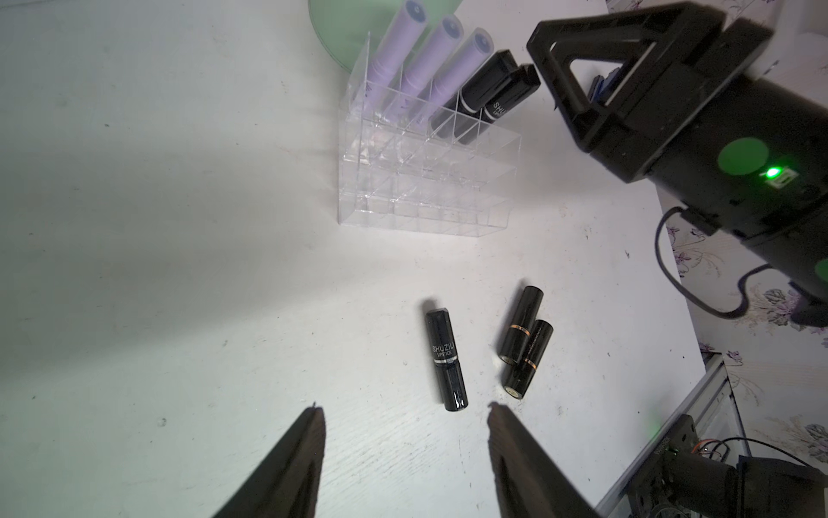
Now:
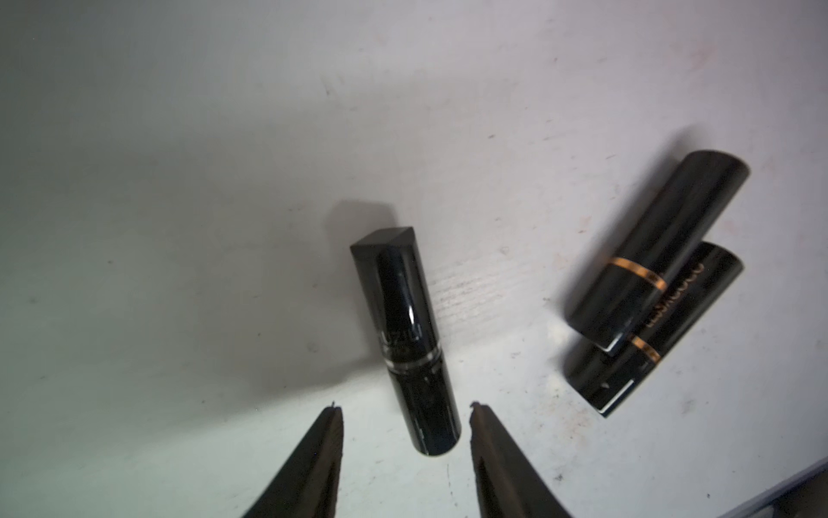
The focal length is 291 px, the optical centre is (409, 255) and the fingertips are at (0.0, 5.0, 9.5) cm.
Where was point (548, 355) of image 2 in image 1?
[494, 374]
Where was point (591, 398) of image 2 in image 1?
[516, 388]
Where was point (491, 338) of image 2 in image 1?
[471, 363]
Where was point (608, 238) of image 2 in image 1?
[506, 318]
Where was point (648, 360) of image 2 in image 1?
[532, 368]
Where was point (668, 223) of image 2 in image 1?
[524, 311]
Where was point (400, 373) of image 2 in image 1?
[443, 364]
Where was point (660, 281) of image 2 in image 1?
[527, 332]
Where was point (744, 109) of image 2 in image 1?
[538, 273]
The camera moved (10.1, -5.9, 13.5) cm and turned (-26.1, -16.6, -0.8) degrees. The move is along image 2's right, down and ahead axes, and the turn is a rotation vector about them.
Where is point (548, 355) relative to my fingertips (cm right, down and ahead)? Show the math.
Match in image 1: (494, 374)
Lens distortion: small
Without the rotation = (494, 374) rotated by (26.1, 16.6, 0.8) degrees = (585, 242)
Parallax in y = 242 − 355 = -113 px
Pixels from centre = 242 − 255 = -13 px
Depth = (focal length × move down − pixels from centre × move ahead) / parallax = (291 × (-5.9) − (-13) × 13.5) / (-113) = (-1716.9 − (-175.5)) / (-113) = -1541.4 / (-113) = 13.6 cm
Right of the camera ≈ 6.6 cm
Down from the camera ≈ 4.4 cm
Offset = (right, down, depth) − fingertips = (6.6, 4.4, 13.6) − (0.0, 5.0, 9.5) = (6.6, -0.6, 4.1) cm
Is that point where the fingertips would close? no
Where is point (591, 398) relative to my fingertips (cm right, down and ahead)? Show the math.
Match in image 1: (516, 388)
Lens distortion: small
Without the rotation = (516, 388) rotated by (26.1, 16.6, 0.8) degrees = (608, 257)
Parallax in y = 257 − 398 = -141 px
Pixels from centre = 257 − 255 = 2 px
Depth = (focal length × move down − pixels from centre × move ahead) / parallax = (291 × (-5.9) − 2 × 13.5) / (-141) = (-1716.9 − 27) / (-141) = -1743.9 / (-141) = 12.4 cm
Right of the camera ≈ 7.8 cm
Down from the camera ≈ 5.7 cm
Offset = (right, down, depth) − fingertips = (7.8, 5.7, 12.4) − (0.0, 5.0, 9.5) = (7.8, 0.7, 2.9) cm
Is that point where the fingertips would close? no
